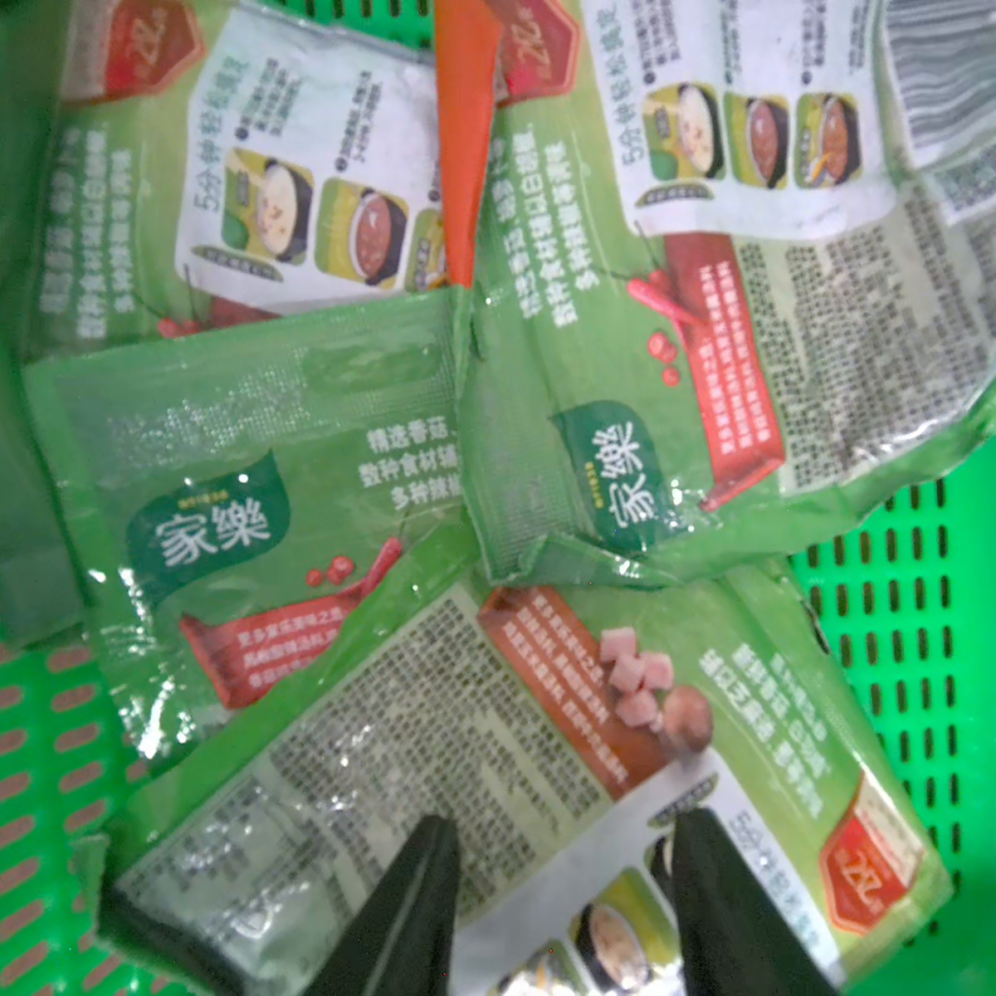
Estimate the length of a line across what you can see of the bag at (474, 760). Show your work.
Physical size ≈ 14.2 cm
Opposite edges: (184, 760), (886, 760)
Size in the image = 886 - 184 = 702 px
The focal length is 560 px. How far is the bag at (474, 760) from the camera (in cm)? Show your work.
Distance from the camera = focal length × physical size / size in the image = 560 × 14.2 / 702 = 11.3 cm
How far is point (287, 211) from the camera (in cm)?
10.5
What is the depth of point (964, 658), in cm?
13.8
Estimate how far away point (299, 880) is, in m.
0.102
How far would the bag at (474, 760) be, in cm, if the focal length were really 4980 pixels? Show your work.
Distance from the camera = focal length × physical size / size in the image = 4980 × 14.2 / 702 = 100.7 cm
